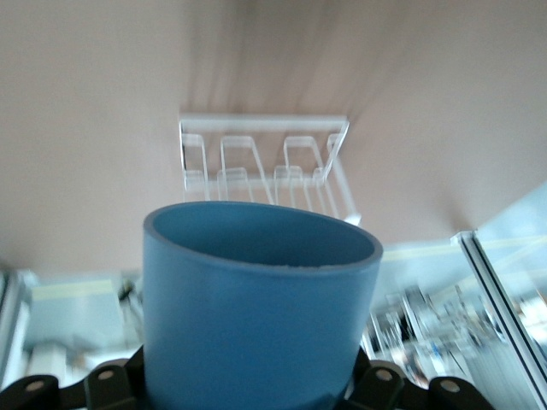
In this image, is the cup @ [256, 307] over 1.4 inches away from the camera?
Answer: Yes
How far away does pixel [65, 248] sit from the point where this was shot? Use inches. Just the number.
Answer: 24.0
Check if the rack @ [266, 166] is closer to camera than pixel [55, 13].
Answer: No
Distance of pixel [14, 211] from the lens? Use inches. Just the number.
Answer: 19.6
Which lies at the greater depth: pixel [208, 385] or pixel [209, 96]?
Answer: pixel [209, 96]
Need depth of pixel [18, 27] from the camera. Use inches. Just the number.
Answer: 11.5
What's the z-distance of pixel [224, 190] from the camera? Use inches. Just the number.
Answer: 21.6
